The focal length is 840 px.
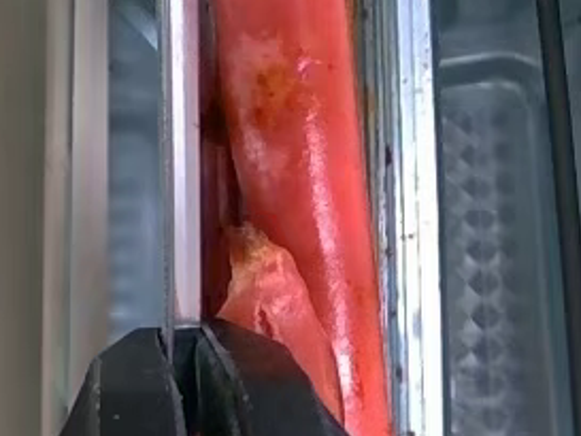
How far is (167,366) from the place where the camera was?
0.084 meters

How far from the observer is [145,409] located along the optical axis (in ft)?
0.239

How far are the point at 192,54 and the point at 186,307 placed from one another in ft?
0.117

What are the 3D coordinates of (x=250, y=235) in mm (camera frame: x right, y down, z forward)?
(-6, 2, 113)

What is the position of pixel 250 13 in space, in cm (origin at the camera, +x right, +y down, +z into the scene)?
(-0.6, -2.7, 11.6)

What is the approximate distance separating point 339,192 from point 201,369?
0.036 m

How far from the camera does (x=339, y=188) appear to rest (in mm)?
115

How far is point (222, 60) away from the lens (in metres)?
0.118

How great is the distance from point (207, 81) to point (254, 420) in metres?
0.061

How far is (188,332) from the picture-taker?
0.097 m

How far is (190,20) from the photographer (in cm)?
11.6

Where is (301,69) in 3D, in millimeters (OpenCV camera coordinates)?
(1, -20, 115)

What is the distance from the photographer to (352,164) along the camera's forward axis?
0.119 m

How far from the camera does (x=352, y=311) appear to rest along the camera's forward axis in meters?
0.114

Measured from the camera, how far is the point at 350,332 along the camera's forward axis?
0.372ft
